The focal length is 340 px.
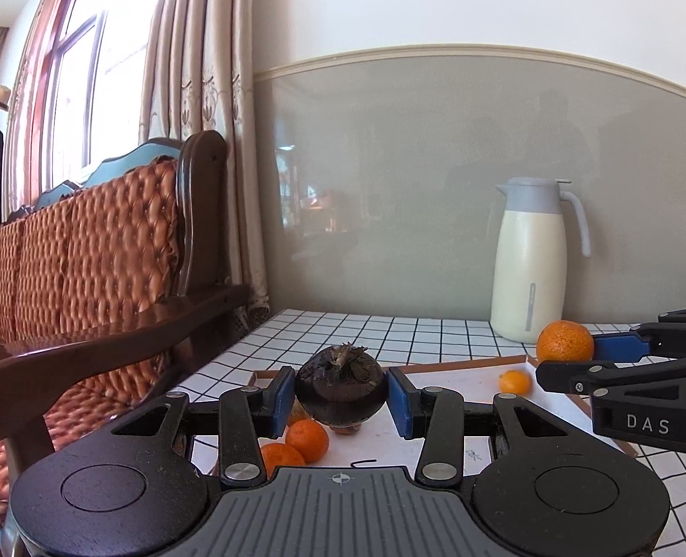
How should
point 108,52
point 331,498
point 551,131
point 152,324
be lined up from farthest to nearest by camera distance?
point 108,52 > point 551,131 > point 152,324 > point 331,498

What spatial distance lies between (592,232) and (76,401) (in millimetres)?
1221

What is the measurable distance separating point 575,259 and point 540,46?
47.4 centimetres

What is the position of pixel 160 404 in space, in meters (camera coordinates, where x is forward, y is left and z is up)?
(0.082, 0.053, -0.036)

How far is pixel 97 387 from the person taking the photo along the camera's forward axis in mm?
654

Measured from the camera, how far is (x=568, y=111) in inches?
20.20

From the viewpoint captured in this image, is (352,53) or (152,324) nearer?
(152,324)

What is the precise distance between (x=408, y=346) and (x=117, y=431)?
0.50 metres

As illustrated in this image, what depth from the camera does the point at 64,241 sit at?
74.9 centimetres

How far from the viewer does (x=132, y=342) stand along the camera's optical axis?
39.5 centimetres

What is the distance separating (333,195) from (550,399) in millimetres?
562

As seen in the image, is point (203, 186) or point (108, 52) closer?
point (203, 186)

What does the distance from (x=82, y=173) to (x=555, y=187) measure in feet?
5.24

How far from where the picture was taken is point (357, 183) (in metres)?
0.68

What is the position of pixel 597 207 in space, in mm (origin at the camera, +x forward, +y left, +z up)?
(535, -522, 153)

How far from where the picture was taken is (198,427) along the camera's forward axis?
8.7cm

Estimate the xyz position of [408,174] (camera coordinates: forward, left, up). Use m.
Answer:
(0.649, -0.131, 0.210)

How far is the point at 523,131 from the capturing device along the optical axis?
1.825ft

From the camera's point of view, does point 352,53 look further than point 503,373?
Yes

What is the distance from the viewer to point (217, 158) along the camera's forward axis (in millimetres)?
660

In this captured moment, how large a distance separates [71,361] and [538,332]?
0.67 meters

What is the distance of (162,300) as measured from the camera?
1.890 feet

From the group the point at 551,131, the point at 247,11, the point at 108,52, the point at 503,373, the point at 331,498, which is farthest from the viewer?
the point at 108,52
